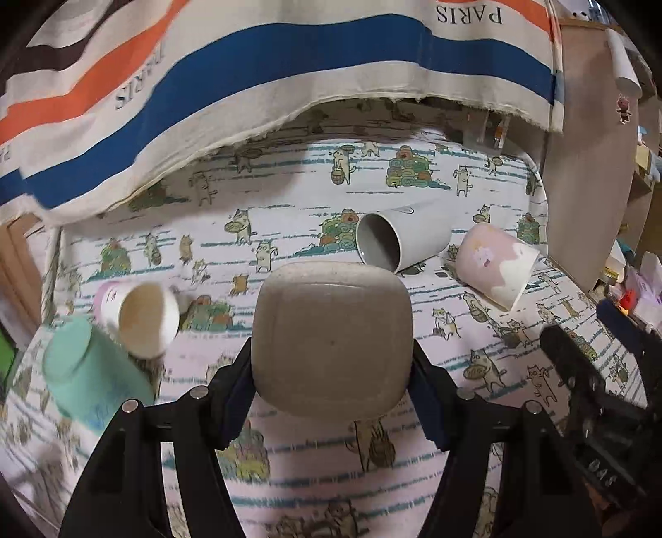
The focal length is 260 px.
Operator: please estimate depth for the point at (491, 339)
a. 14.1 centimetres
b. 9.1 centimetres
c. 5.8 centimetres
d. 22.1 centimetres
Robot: d
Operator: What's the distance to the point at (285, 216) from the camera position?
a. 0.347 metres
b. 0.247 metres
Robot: a
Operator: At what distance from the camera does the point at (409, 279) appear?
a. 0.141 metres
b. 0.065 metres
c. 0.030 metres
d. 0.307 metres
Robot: d
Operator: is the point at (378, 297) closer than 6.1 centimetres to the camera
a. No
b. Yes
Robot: a
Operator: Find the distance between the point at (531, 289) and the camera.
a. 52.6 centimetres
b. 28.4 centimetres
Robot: b
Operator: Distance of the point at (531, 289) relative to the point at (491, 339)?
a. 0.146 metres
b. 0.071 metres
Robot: a
